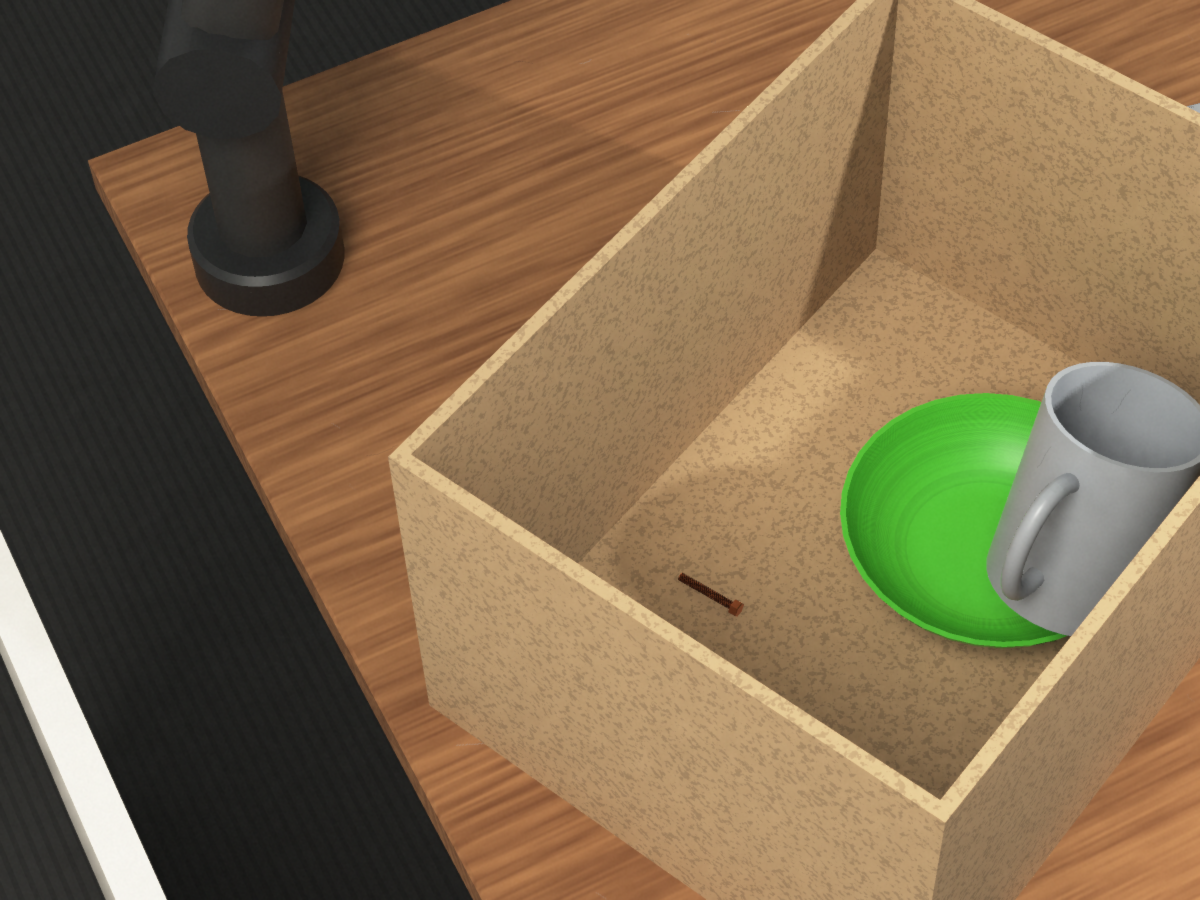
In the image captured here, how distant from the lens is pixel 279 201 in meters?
1.421

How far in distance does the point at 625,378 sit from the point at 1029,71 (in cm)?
26.0

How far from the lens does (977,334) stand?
144.3 cm

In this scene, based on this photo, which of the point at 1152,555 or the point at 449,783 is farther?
the point at 449,783

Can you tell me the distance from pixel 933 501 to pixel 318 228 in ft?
1.274

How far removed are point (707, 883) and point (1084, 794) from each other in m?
0.192

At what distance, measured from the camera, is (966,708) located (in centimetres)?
129.9

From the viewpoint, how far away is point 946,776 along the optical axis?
1.276 m

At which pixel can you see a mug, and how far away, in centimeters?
(1088, 494), 120.3 centimeters

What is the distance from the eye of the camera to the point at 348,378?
1.441m

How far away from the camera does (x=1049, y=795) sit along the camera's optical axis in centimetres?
117.2

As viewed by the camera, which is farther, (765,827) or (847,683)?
(847,683)

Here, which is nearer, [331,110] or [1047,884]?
[1047,884]

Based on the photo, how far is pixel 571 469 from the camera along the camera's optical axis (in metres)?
1.288

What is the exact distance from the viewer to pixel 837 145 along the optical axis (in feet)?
4.447

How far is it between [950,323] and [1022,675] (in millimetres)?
235

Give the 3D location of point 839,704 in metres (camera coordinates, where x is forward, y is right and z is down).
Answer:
(1.303, 0.123, 0.131)

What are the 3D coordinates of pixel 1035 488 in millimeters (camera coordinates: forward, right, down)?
(1227, 211, 19)
